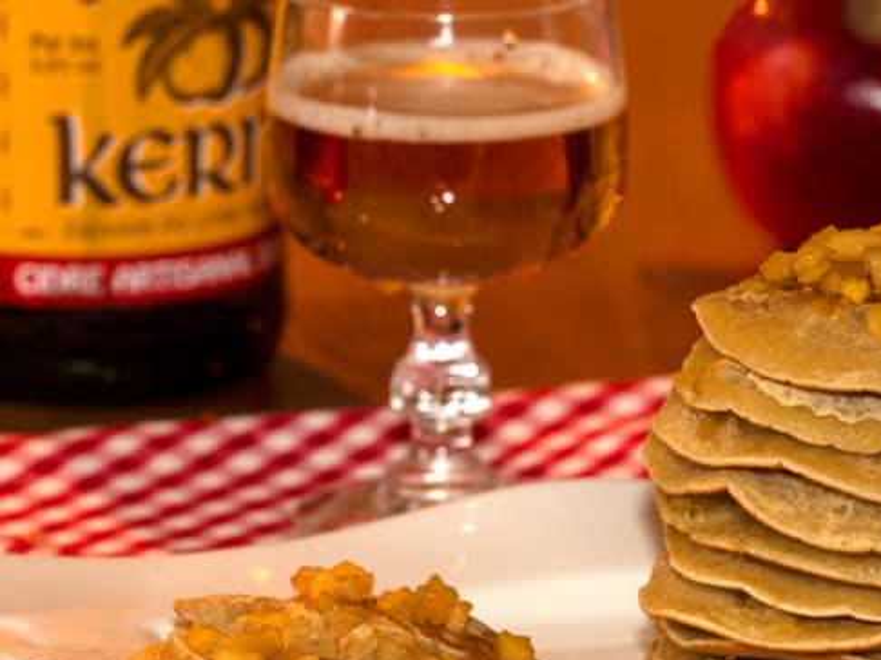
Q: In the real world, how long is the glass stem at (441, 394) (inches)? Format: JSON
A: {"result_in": 1.8}
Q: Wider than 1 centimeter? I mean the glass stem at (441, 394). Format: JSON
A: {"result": true}
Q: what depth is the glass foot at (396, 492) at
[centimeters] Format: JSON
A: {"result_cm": 79.6}
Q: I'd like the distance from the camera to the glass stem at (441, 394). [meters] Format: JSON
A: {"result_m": 0.794}
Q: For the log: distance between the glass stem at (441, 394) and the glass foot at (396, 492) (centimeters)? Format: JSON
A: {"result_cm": 2.3}
